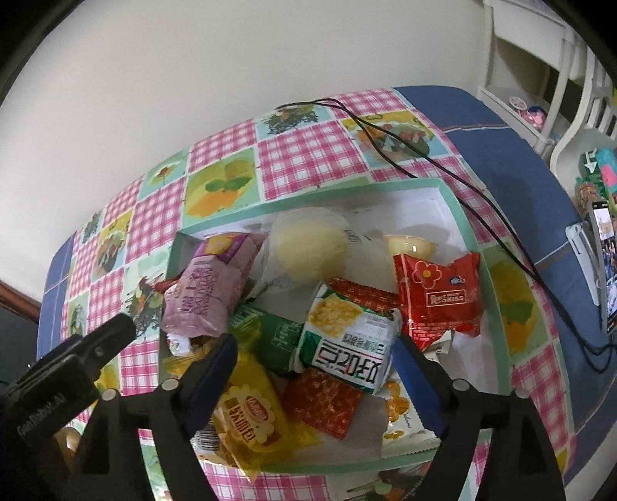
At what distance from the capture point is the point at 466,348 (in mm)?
159

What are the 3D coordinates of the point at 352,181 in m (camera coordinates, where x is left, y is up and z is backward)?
(-0.044, 0.101, -0.250)

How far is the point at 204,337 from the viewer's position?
0.149 m

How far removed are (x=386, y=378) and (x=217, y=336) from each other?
4.70 inches

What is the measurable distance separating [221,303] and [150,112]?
403 mm

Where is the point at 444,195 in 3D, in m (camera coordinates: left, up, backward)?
(-0.128, 0.075, -0.198)

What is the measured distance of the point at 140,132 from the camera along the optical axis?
0.982 ft

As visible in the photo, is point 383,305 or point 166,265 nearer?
point 383,305

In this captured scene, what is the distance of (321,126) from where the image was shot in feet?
0.981

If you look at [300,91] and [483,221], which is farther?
[300,91]

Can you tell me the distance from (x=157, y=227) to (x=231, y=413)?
28.8cm

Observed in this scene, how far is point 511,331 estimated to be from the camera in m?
0.155

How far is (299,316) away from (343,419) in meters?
0.093

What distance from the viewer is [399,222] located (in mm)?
216

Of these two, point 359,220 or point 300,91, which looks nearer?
point 359,220

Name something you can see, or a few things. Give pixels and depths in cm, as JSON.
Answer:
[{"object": "yellow bread packet", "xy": [251, 420], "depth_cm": 12.1}, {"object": "snack box", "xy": [469, 232], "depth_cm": 17.2}, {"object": "dark green packet", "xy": [278, 339], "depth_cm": 17.0}, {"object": "green-and-white cracker packet", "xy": [351, 343], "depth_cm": 14.7}, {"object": "purple wrapped bar", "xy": [216, 285], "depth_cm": 15.5}, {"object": "small jelly cup", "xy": [411, 245], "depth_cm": 16.4}]

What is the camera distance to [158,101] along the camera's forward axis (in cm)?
26.6

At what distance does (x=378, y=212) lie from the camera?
0.224 meters
